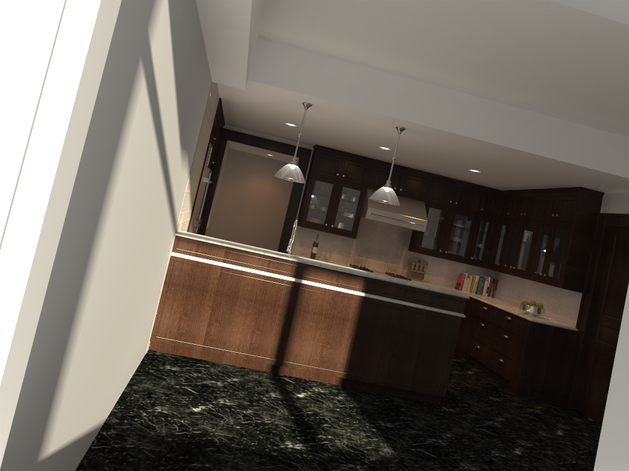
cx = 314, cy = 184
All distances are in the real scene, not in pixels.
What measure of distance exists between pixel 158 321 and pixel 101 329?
8.03 feet

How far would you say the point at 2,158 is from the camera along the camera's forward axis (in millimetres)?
1010

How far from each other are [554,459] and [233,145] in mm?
8130

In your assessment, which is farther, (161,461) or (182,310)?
(182,310)

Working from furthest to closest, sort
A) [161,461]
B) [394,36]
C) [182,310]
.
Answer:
[182,310] > [394,36] > [161,461]

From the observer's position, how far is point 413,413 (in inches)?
190

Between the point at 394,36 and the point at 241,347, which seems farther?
the point at 241,347

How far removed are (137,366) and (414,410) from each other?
8.08 feet

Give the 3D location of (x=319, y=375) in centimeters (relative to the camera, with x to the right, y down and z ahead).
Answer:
(5, 181, 512)

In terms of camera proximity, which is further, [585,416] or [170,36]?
[585,416]

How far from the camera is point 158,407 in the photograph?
3.68m

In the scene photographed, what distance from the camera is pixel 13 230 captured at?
1.08 m

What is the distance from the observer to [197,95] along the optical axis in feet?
13.3

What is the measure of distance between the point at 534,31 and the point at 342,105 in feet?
6.49

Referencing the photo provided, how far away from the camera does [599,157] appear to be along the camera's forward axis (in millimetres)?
5436

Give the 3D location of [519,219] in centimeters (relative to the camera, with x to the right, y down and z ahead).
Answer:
(297, 51, 783)

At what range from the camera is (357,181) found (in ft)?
27.0

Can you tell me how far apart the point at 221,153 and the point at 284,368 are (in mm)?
4025

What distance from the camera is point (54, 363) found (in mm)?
1833

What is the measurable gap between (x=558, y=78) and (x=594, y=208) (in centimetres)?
299

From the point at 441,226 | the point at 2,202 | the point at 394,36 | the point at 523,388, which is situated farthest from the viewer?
the point at 441,226

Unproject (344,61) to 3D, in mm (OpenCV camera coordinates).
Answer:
(286, -1155, 5097)

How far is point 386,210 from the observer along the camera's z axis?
7992 mm
